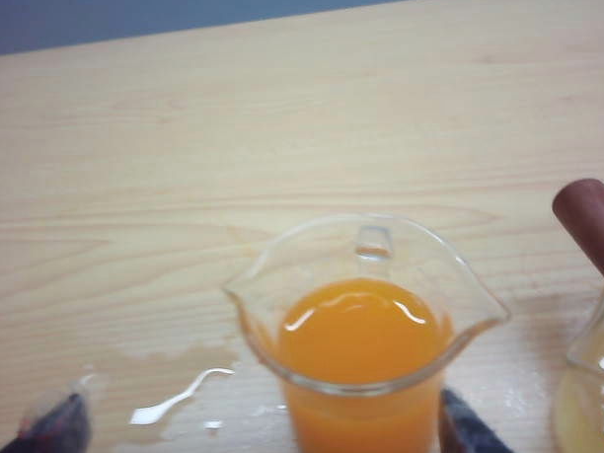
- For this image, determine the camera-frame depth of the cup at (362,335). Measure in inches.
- Roughly 5.1 inches
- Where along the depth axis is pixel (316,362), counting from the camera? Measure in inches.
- Roughly 4.9 inches
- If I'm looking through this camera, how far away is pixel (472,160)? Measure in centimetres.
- Roughly 26.1 centimetres
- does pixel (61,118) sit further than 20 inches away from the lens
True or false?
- False
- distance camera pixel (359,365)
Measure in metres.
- Roughly 0.122 metres
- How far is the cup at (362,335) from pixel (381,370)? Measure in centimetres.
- Roughly 1.2 centimetres
